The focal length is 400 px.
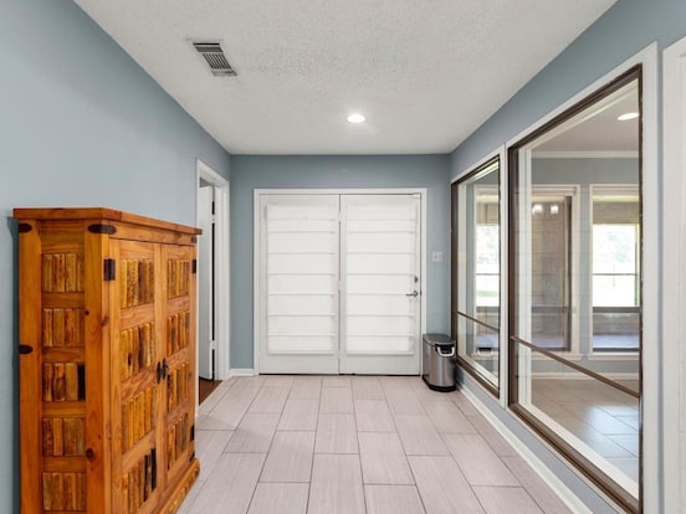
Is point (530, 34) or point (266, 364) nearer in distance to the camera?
point (530, 34)

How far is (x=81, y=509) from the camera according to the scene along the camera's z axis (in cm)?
149

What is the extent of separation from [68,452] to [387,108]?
9.77 ft

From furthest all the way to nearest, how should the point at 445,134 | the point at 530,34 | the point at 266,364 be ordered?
the point at 266,364 → the point at 445,134 → the point at 530,34

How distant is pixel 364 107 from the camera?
323 centimetres

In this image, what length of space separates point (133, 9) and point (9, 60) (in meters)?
0.69

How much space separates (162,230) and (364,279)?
304 cm

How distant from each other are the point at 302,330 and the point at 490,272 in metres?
2.23

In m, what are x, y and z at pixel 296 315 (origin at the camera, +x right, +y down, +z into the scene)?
(-0.56, 0.70, 4.78)

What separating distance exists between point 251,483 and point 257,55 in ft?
8.57

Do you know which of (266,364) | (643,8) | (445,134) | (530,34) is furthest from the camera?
(266,364)

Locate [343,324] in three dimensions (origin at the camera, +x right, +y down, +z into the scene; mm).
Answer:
(3, 807, 4797)

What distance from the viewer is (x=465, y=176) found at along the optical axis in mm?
4286

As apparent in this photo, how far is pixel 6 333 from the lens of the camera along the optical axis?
1.45m

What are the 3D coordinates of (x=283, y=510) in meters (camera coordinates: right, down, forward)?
(-0.33, 1.41, 2.22)

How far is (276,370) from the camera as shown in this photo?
4758mm

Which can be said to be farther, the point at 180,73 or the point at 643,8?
the point at 180,73

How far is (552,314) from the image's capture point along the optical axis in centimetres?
297

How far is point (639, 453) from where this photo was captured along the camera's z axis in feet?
6.02

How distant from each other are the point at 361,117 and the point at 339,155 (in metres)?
1.31

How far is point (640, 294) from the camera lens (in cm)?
183

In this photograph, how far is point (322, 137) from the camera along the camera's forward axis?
4.03 meters

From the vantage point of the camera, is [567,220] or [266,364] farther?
[266,364]
